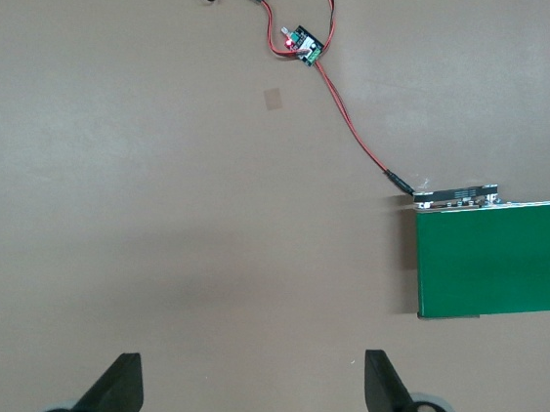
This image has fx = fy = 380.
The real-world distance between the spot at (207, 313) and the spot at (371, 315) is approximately 26.7 centimeters.
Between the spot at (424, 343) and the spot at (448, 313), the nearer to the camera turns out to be the spot at (448, 313).
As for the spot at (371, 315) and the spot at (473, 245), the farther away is the spot at (371, 315).
